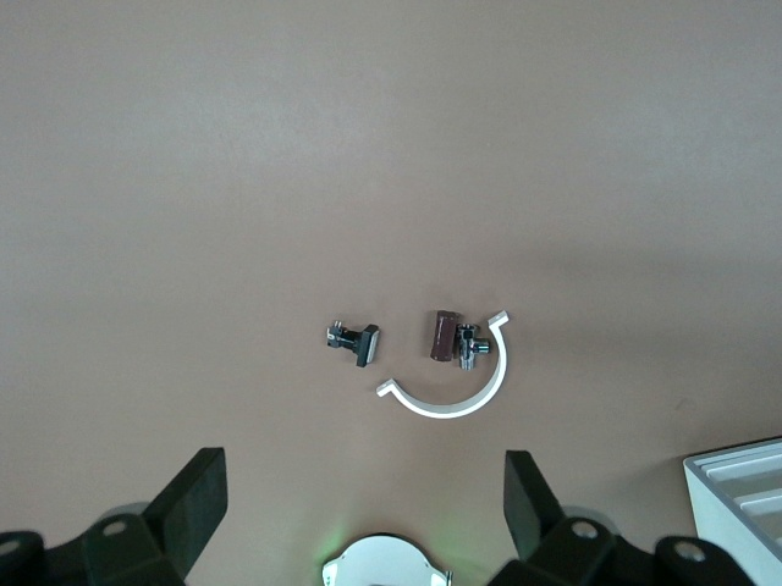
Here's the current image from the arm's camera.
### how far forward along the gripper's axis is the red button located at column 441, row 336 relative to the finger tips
17.2 in

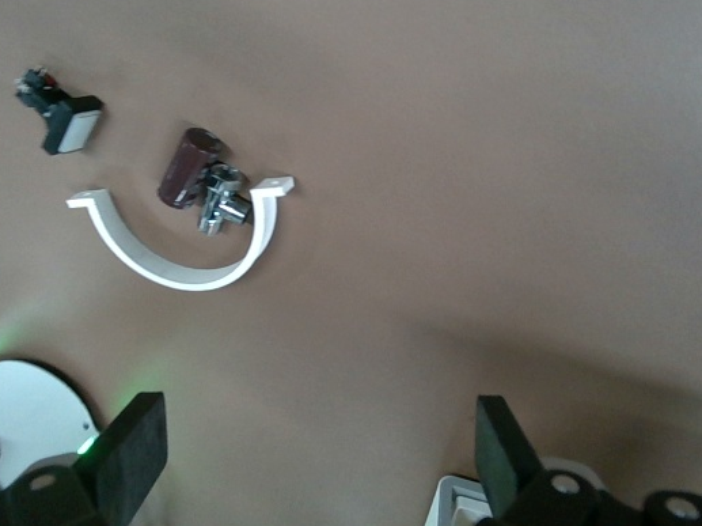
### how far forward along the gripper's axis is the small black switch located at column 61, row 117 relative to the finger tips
9.7 in

